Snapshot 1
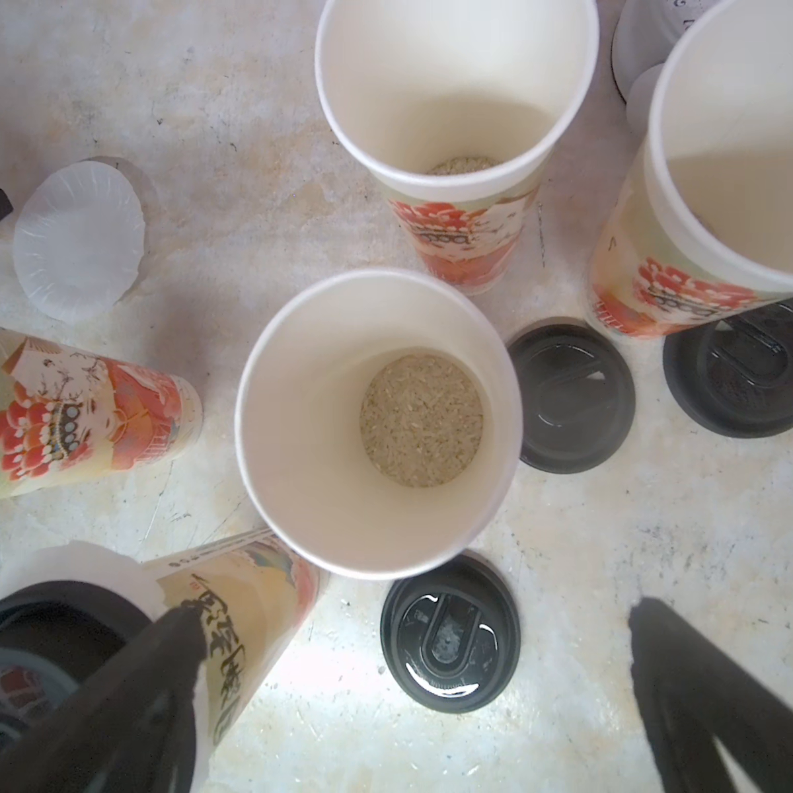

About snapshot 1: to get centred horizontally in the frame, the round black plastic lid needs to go left.
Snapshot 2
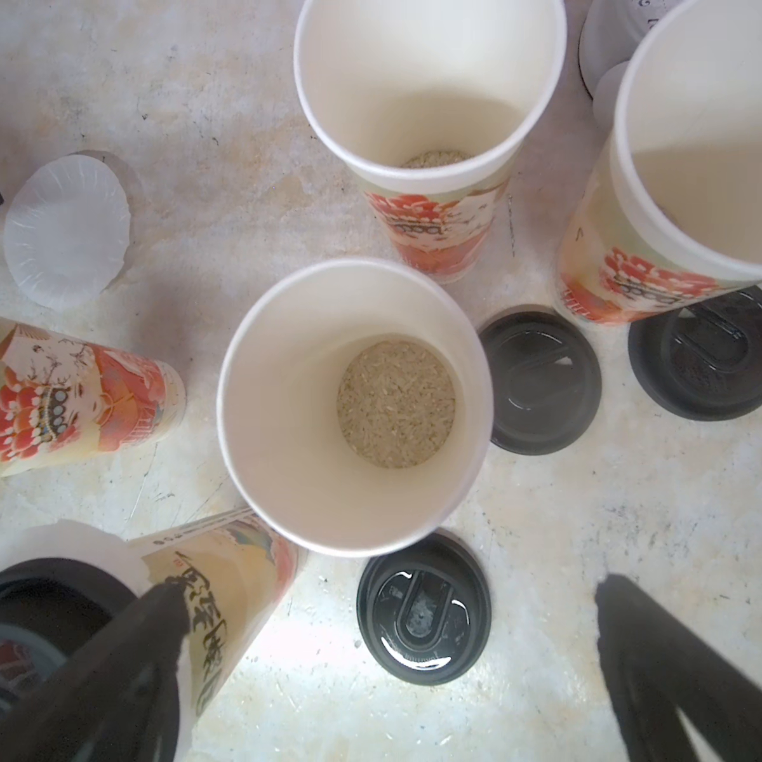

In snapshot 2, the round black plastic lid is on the right.
